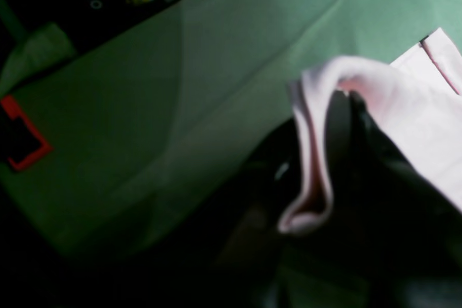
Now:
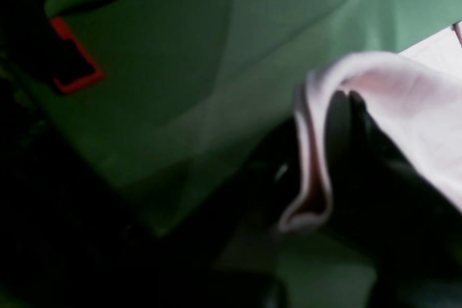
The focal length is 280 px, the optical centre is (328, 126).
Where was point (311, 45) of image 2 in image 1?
[269, 84]
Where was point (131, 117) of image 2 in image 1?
[85, 185]
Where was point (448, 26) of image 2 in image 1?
[416, 43]
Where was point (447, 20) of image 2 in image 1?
[414, 38]
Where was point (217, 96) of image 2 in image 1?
[173, 151]
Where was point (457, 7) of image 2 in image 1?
[422, 22]
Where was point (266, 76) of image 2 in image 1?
[224, 123]
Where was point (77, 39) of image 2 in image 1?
[26, 114]
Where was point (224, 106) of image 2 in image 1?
[181, 160]
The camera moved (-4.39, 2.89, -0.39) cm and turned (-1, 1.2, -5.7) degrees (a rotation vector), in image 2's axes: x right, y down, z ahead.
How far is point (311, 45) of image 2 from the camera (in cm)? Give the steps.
Match in image 1: (269, 84)
Lens distortion: small
With the camera's turn undone = (269, 84) rotated by (1, -1.2, 5.7) degrees = (267, 73)
Disparity in x = 267 − 311 = -44 px
Pixels from centre = 267 − 328 = -61 px
Depth = (focal length × move right − pixels from centre × move ahead) / disparity = (280 × (-4.39) − (-61) × (-0.39)) / (-44) = (-1229.2 − 23.79) / (-44) = -1252.99 / (-44) = 28.5 cm
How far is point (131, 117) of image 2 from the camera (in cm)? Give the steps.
Match in image 1: (85, 185)
Lens distortion: small
With the camera's turn undone = (85, 185) rotated by (1, -1.2, 5.7) degrees = (71, 156)
Disparity in x = 71 − 131 = -60 px
Pixels from centre = 71 − 328 = -257 px
Depth = (focal length × move right − pixels from centre × move ahead) / disparity = (280 × (-4.39) − (-257) × (-0.39)) / (-60) = (-1229.2 − 100.23) / (-60) = -1329.43 / (-60) = 22.2 cm
